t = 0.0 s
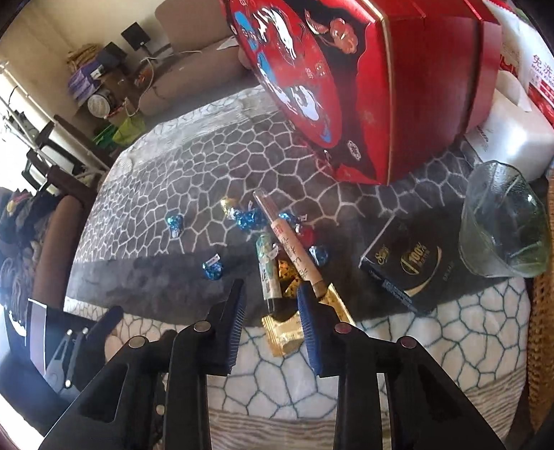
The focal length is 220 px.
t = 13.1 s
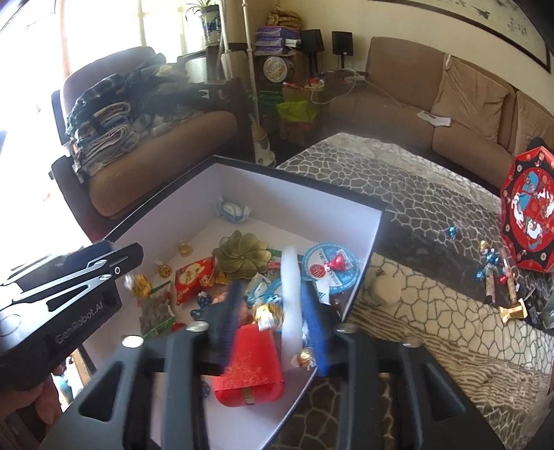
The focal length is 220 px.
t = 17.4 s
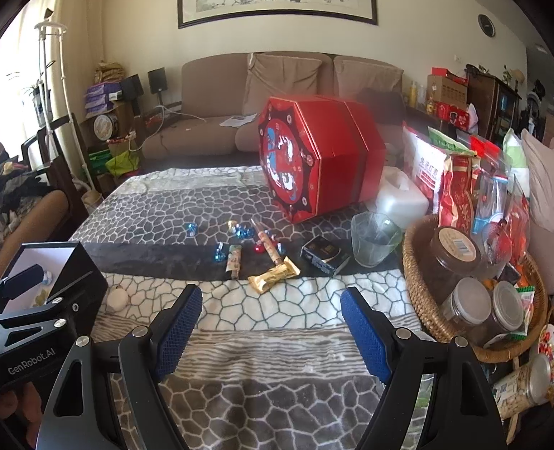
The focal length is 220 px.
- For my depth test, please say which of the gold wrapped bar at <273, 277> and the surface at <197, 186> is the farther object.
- The surface at <197, 186>.
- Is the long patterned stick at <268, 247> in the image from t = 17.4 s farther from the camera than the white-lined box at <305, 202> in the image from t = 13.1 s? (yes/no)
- Yes.
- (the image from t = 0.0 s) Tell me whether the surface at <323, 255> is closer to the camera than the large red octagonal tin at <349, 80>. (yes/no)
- No.
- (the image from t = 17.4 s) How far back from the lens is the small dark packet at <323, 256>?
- 36.5 cm.
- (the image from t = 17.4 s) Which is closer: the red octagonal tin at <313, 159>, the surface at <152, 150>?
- The red octagonal tin at <313, 159>.
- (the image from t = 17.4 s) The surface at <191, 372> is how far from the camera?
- 23.2 cm.
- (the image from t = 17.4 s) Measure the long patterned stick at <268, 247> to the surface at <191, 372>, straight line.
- 25.1 cm.
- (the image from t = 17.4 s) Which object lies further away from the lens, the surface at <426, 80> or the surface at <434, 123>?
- The surface at <426, 80>.
